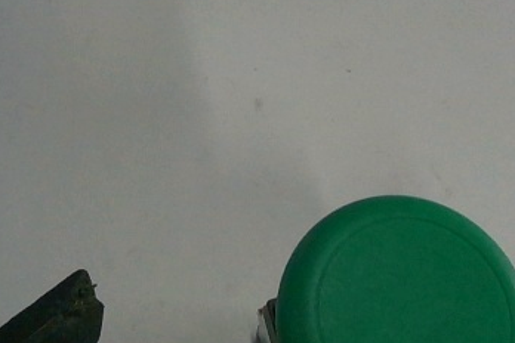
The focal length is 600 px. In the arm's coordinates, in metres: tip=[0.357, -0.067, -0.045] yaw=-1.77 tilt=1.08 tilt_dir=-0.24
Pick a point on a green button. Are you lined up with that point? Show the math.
Green button: at (406, 328)
Where the gripper would land, going straight down: (341, 291)
Gap right in the picture ≈ 0.007 m
Gap up in the picture ≈ -0.010 m
Picture right, in the arm's axes = (cos(yaw), sin(yaw)) = (cos(-1.77), sin(-1.77)) = (-0.198, -0.980)
Picture up, in the arm's axes = (-sin(yaw), cos(yaw)) = (0.980, -0.198)
Move = gap right * picture right + gap up * picture up = 0.007 * (-0.198, -0.980) + (-0.010) * (0.980, -0.198) = (-0.011, -0.005) m
New position = tip + move = (0.357, -0.067) + (-0.011, -0.005) = (0.346, -0.072) m
Distance to move = sqrt((-0.011)^2 + (-0.005)^2) = 0.012 m
Lined up (within 0.02 m)? 0.012 < 0.02, so yes
